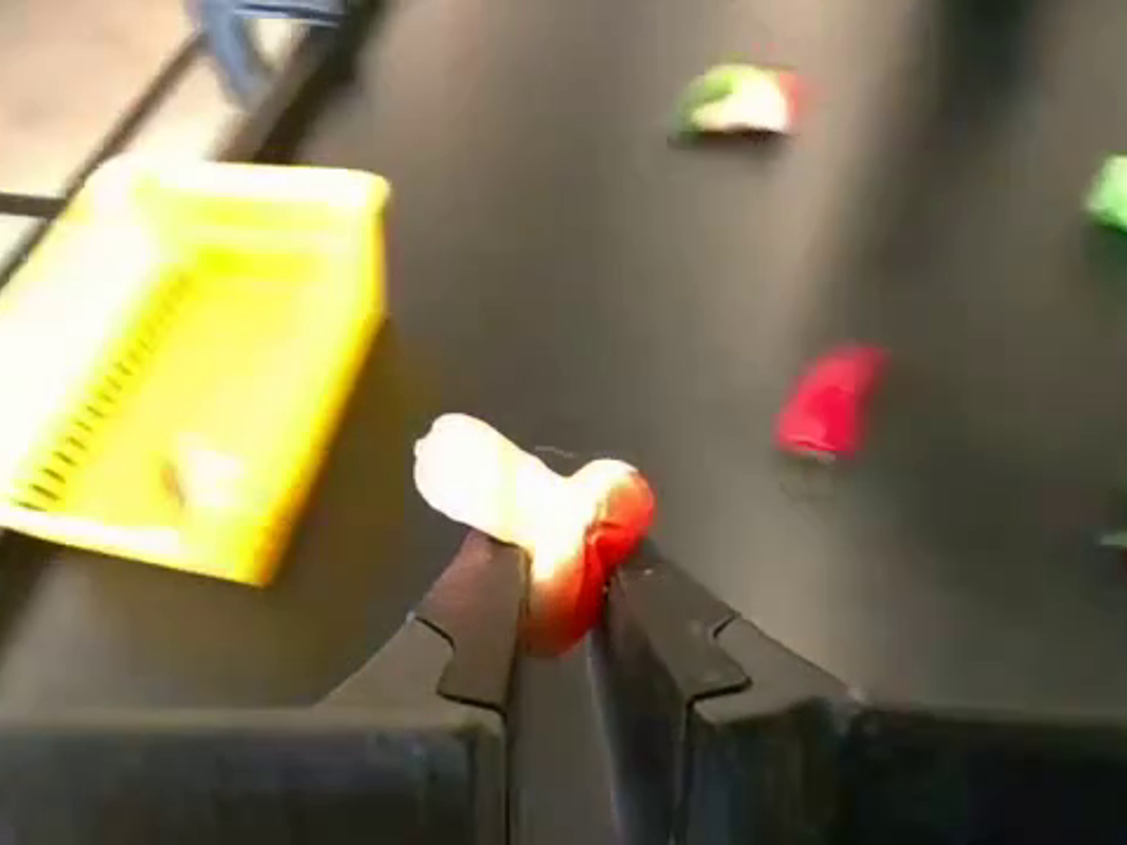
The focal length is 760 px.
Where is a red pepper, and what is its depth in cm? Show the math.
Pixel: (820, 423)
Endpoints: (797, 389), (864, 409)
Span in pixels = sqrt((864 - 797)**2 + (409 - 389)**2) = 70 px
True span ~ 2.2 cm
Distance from the camera = focal length * true span / span in pixels = 760 * 2.2 / 70 = 23.9 cm
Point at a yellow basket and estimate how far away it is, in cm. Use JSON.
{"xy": [189, 308], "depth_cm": 32.0}
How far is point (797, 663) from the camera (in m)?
0.067
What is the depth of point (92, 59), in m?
2.166
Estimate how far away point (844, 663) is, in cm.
20.5
